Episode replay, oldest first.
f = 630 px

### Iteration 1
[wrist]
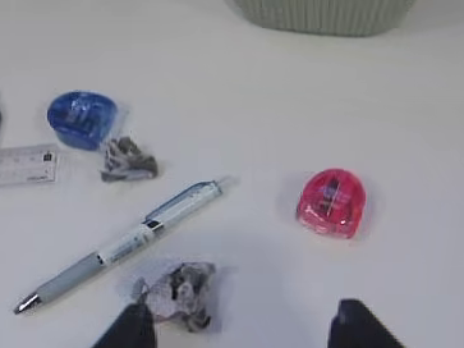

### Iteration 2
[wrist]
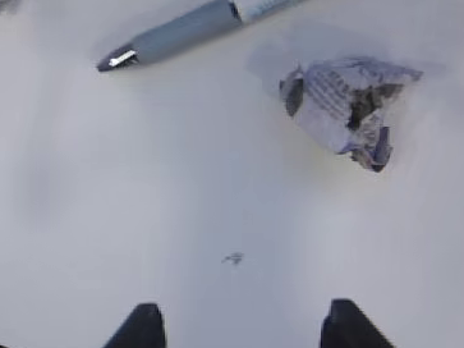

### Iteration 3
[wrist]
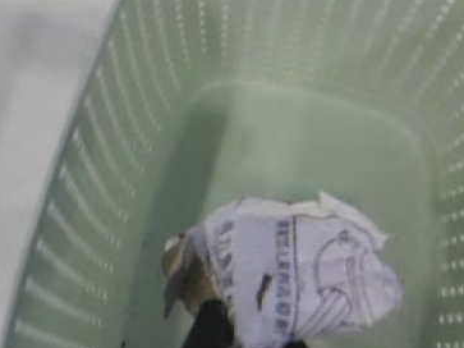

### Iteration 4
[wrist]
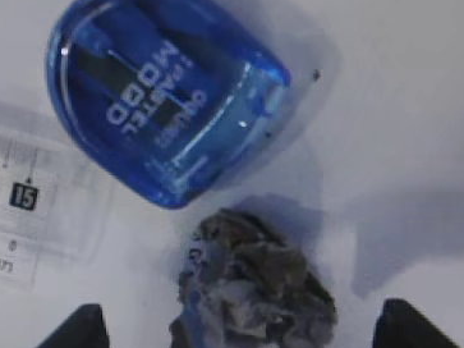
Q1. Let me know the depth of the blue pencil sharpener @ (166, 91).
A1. about 11.1 centimeters

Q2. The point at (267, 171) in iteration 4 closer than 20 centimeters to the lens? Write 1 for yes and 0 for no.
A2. 1

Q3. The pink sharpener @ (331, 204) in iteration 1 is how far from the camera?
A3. about 36.4 centimeters

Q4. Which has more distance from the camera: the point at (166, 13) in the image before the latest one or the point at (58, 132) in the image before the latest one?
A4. the point at (58, 132) in the image before the latest one

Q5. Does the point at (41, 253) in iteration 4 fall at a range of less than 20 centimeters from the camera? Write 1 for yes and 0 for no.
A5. 1

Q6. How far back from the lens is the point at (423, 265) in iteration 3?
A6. about 26.3 centimeters

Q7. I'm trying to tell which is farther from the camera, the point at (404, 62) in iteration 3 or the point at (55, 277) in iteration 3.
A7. the point at (404, 62) in iteration 3

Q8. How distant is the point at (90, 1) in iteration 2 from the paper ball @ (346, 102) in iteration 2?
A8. about 10.4 centimeters

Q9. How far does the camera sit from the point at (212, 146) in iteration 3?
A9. about 27.7 centimeters

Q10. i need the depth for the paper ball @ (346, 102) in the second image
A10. about 21.0 centimeters

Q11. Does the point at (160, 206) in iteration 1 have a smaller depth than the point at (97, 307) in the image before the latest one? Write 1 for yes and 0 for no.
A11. 0

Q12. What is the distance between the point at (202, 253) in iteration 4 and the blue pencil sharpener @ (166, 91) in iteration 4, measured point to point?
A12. about 3.7 centimeters

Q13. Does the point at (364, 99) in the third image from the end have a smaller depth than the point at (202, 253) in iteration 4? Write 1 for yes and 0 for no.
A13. 0

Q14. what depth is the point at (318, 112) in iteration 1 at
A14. about 41.6 centimeters

